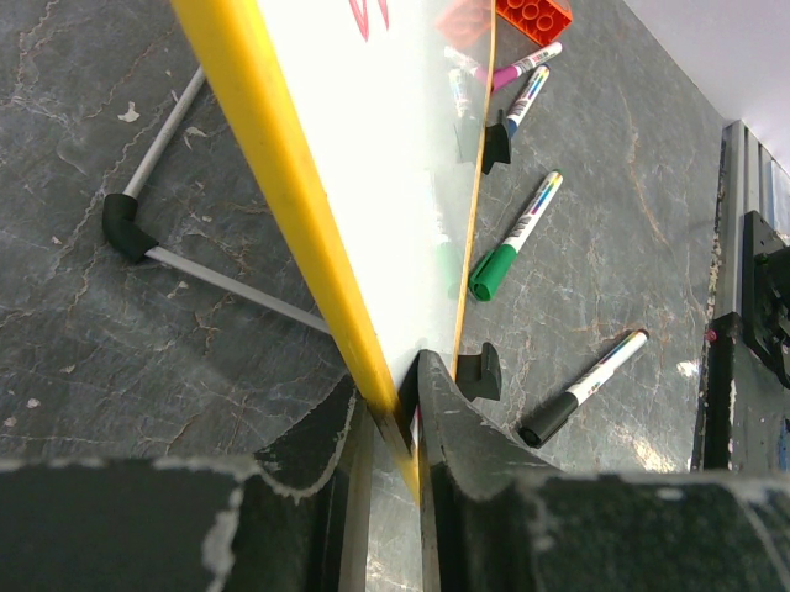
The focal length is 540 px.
> distance gripper fingertips→the whiteboard marker at (544,424)? No need to be exact. Don't use digits.
Fourteen centimetres
